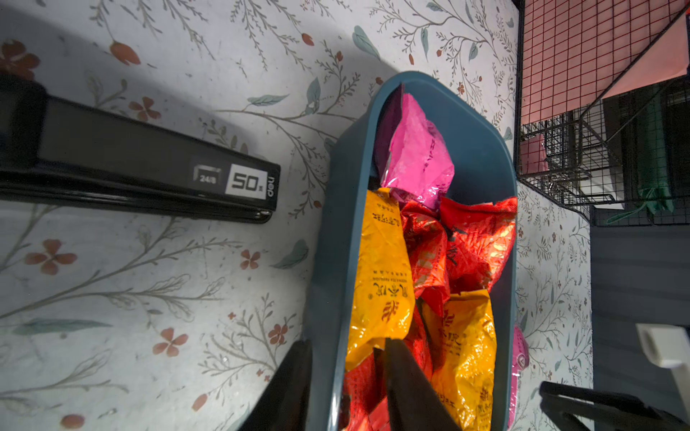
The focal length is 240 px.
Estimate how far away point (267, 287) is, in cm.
15.5
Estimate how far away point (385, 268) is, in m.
0.142
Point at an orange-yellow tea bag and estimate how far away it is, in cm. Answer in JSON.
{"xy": [461, 333], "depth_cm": 17.7}
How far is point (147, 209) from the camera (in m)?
0.121
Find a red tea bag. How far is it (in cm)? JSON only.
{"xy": [480, 225], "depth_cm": 17.9}
